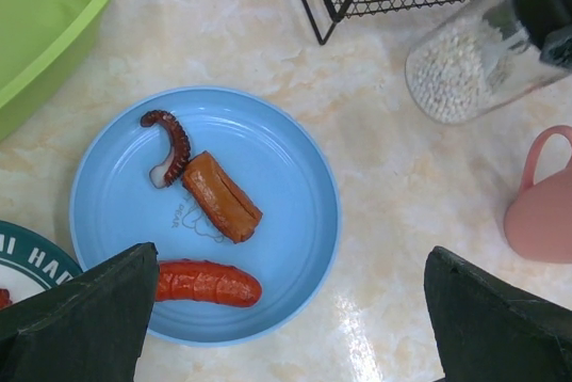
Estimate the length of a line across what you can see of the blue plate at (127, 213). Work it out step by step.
Real size ≈ 19.8 cm
Edge pixels: (112, 122), (306, 304)
Apparent size = √((306 − 112)² + (304 − 122)²) = 266 px
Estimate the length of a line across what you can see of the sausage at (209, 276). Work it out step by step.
Real size ≈ 2.7 cm
Edge pixels: (208, 301), (211, 261)
Apparent size = √((211 − 208)² + (301 − 261)²) = 40 px
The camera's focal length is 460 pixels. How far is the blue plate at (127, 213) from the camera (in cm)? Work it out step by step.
Depth = focal length × real size ÷ apparent size = 460 × 19.8 ÷ 266 = 34.2 cm
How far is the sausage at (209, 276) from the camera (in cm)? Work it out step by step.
Depth = focal length × real size ÷ apparent size = 460 × 2.7 ÷ 40 = 31.1 cm
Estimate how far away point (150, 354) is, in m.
0.327
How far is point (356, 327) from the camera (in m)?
0.371
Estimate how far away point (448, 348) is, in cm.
12.6
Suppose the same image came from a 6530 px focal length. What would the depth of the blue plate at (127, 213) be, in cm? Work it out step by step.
Depth = focal length × real size ÷ apparent size = 6530 × 19.8 ÷ 266 = 486.1 cm
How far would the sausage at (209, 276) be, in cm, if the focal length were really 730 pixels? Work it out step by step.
Depth = focal length × real size ÷ apparent size = 730 × 2.7 ÷ 40 = 49.3 cm
